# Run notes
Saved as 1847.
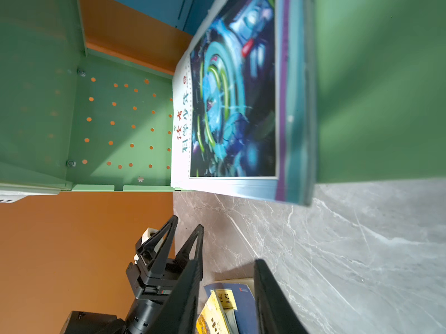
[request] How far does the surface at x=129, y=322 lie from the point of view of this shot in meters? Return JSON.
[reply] {"answer_m": 0.27}
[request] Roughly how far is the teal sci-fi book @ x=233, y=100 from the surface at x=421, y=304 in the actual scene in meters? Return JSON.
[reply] {"answer_m": 0.22}
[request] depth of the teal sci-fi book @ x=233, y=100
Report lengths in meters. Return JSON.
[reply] {"answer_m": 0.16}
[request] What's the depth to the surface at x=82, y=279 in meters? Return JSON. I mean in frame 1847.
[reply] {"answer_m": 0.61}
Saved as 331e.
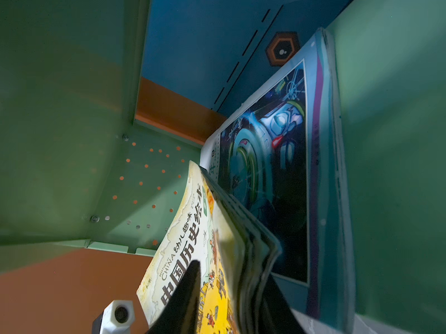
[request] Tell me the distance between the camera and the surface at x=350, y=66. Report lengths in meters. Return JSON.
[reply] {"answer_m": 0.12}
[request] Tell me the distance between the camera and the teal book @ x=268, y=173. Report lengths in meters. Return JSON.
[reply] {"answer_m": 0.17}
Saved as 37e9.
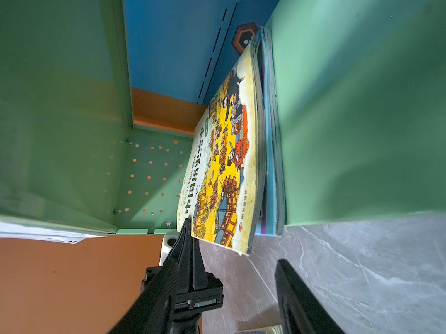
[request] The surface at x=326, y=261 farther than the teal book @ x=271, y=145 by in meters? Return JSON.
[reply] {"answer_m": 0.09}
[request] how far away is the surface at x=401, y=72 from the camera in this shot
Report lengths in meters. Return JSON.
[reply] {"answer_m": 0.08}
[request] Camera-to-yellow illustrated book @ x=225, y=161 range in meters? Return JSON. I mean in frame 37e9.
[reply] {"answer_m": 0.20}
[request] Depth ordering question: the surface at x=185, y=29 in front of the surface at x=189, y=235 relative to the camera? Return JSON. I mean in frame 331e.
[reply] {"answer": false}
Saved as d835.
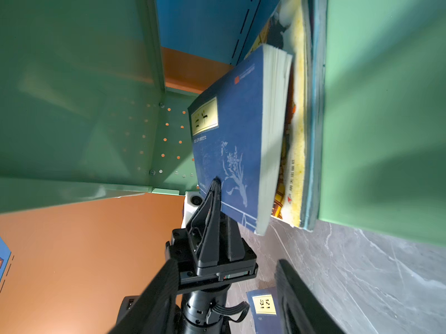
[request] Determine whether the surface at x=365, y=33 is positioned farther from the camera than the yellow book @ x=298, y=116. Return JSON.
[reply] {"answer": false}
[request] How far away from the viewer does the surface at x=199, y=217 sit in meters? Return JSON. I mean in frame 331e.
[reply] {"answer_m": 0.16}
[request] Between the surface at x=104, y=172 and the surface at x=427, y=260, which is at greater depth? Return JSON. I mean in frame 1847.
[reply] {"answer": "surface at x=104, y=172"}
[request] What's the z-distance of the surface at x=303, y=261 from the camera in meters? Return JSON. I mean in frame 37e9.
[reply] {"answer_m": 0.28}
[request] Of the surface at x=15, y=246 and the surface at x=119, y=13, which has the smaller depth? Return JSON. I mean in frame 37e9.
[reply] {"answer": "surface at x=119, y=13"}
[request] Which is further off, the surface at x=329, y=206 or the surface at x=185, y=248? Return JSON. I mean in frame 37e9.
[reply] {"answer": "surface at x=185, y=248"}
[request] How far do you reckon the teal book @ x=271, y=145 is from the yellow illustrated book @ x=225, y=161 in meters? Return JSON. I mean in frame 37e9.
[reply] {"answer_m": 0.06}
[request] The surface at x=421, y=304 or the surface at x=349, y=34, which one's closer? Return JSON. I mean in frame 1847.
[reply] {"answer": "surface at x=349, y=34"}
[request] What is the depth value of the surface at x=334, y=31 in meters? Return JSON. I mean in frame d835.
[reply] {"answer_m": 0.13}
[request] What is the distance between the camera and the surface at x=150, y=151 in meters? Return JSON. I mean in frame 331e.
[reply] {"answer_m": 0.34}
